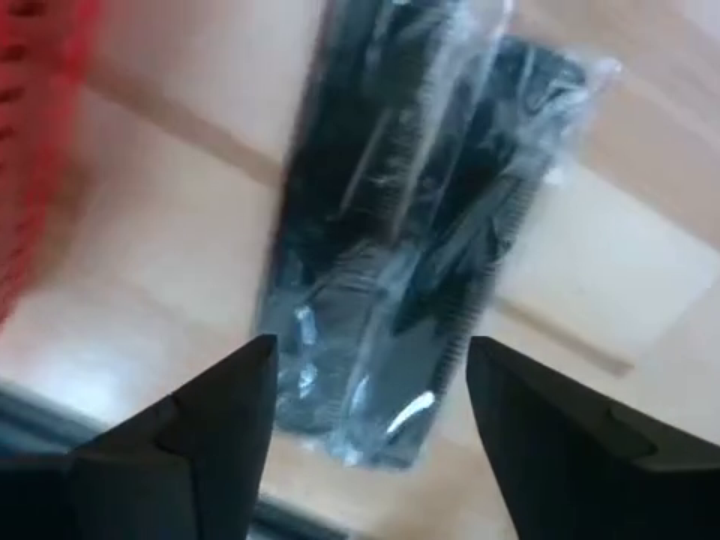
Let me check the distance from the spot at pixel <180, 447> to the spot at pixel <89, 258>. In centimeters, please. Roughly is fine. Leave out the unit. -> 9
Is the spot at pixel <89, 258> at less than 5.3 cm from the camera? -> No.
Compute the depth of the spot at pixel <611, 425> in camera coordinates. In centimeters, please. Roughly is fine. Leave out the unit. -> 7
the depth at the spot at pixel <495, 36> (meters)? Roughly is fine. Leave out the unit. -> 0.11
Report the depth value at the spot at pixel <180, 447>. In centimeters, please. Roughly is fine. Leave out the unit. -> 6
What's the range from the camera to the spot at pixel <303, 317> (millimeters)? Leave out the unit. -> 136
